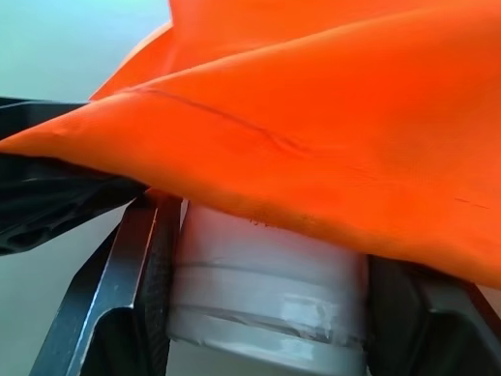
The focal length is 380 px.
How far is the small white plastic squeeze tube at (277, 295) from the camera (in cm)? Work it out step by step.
True span ~ 3.7 cm
Endpoints: (175, 270), (365, 317)
Apparent span = sqrt((365 - 175)**2 + (317 - 270)**2) = 196 px
Distance = focal length * true span / apparent span = 380 * 3.7 / 196 = 7.2 cm
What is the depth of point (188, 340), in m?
0.071
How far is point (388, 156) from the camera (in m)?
0.066
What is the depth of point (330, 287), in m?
0.068
